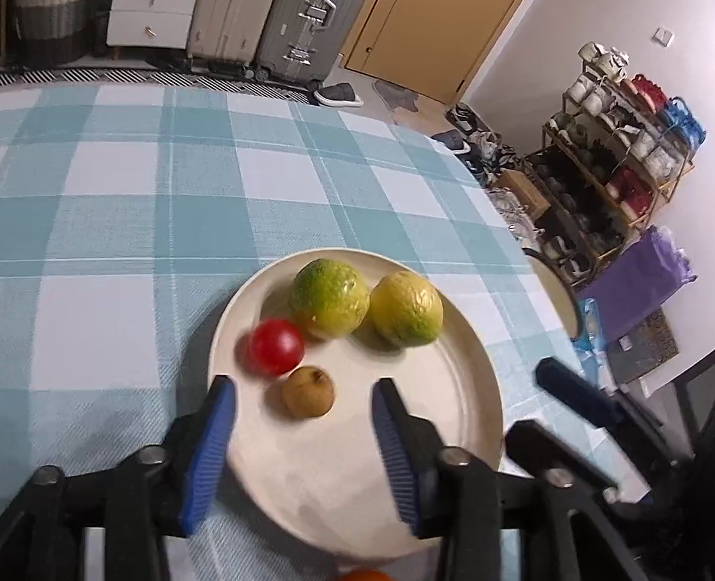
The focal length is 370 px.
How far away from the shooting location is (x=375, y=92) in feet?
7.175

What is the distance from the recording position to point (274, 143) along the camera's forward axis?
1.295 ft

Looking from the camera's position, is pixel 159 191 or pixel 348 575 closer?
pixel 348 575

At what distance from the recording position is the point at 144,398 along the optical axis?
18.7 cm

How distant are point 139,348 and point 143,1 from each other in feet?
5.659

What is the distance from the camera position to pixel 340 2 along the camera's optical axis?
1.327m

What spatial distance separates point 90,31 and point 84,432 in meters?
1.944

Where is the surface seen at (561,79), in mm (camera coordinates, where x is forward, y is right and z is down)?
(1860, 1416, -1367)

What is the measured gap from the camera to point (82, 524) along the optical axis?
53mm

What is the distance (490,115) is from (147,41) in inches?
92.54

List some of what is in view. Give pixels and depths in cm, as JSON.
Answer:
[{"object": "cream plate", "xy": [468, 376], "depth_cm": 30.1}, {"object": "checked bench", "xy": [76, 251], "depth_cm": 21.3}]

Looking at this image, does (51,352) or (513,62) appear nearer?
(51,352)

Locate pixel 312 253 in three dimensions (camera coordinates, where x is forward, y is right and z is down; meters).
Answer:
(0.276, -0.034, -0.029)

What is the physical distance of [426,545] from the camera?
18.5cm

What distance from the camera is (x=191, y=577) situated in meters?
0.139

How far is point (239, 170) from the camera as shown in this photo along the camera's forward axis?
341 millimetres

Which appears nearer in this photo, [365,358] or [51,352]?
[51,352]

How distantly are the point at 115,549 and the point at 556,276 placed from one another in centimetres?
114.5
